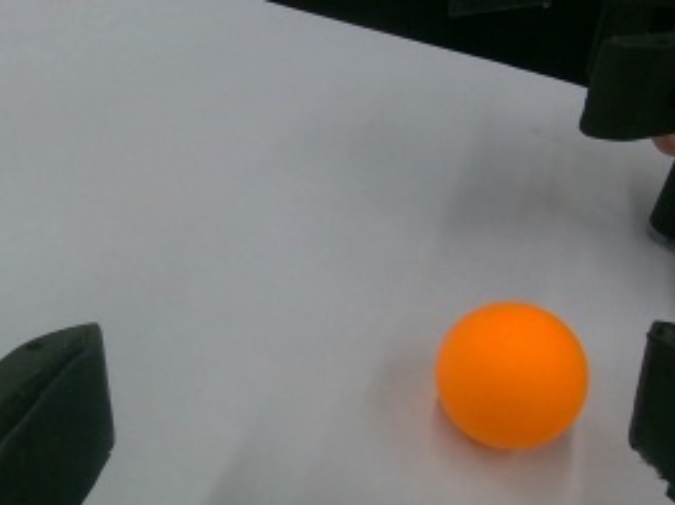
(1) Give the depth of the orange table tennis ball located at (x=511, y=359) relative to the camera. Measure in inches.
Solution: 5.5
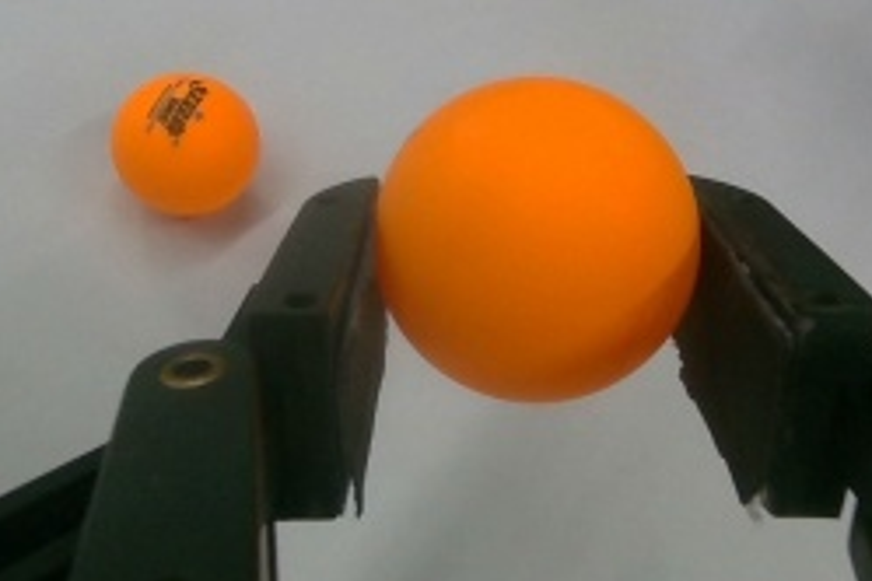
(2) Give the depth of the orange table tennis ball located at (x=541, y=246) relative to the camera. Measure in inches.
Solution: 2.8
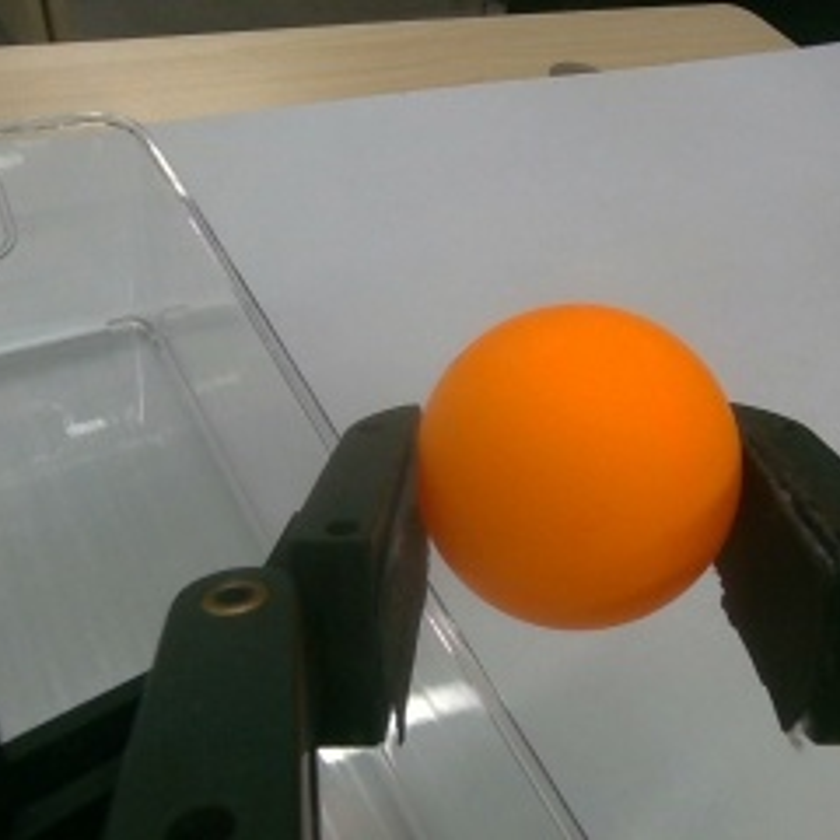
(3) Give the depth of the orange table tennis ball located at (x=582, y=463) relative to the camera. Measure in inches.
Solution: 2.8
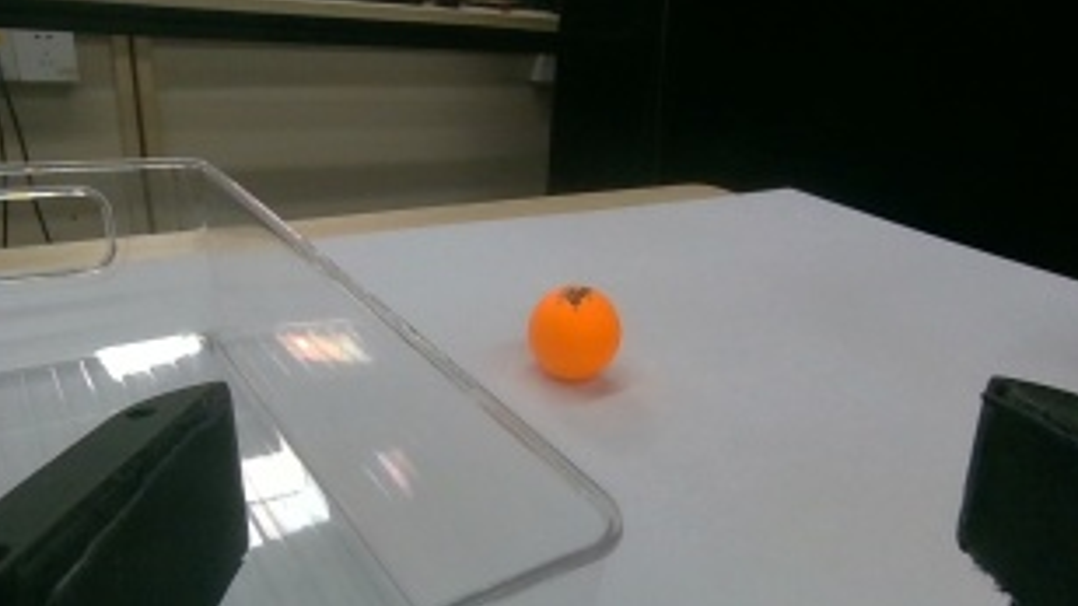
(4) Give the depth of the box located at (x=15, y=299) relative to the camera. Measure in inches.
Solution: 11.3
